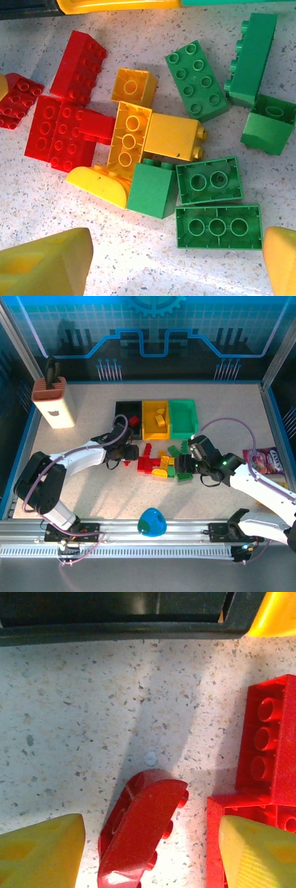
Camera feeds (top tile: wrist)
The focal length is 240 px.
Q: Planning a pinch grasp: is the green three-stud brick seen at (219, 226) narrower than the 2 cm finger gap? Answer in JSON.
A: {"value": false}
Q: How long is the green three-stud brick seen at (219, 226) please in centimetres? Answer in JSON.
A: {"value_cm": 6.4}
Q: Tell me how far into the scene the green three-stud brick seen at (219, 226) sits, measured from the camera. Report lengths in centimetres. Answer in JSON.
A: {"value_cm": 18.5}
